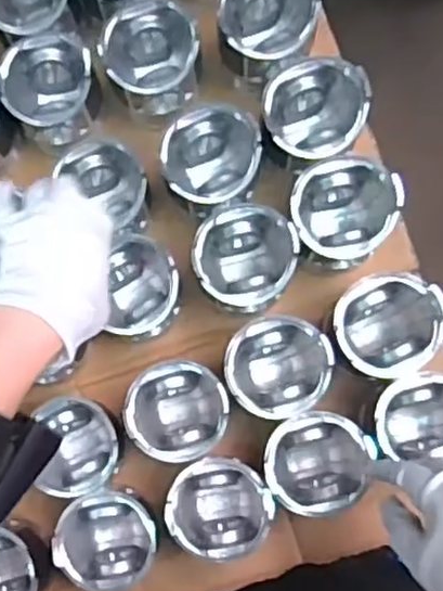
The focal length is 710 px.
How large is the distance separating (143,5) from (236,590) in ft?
1.667

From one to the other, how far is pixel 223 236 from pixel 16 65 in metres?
0.237

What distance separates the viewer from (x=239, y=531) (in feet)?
1.883

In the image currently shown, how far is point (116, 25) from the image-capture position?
0.639 meters

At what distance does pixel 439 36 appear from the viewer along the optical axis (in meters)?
1.546

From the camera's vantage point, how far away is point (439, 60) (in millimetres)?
1561

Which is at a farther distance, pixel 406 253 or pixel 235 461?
pixel 406 253

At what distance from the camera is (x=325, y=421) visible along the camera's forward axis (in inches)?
22.64

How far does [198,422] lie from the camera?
2.045ft

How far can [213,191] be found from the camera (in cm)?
62.3

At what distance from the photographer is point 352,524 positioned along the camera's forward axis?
64.3 centimetres

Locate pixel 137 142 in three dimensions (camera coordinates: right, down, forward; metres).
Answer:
(-0.082, -0.141, 0.693)

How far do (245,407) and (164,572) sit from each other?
18.8 centimetres

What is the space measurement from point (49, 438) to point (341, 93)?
385mm

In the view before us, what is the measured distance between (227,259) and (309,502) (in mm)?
221

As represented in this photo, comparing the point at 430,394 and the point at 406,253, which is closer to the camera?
the point at 430,394

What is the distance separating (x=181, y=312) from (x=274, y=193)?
0.465 ft

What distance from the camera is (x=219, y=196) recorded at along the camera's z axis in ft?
1.988

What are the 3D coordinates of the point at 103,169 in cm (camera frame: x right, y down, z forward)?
(-10.5, -10.7, 63.5)

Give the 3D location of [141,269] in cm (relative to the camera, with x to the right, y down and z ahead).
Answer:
(-7.3, -2.1, 64.1)
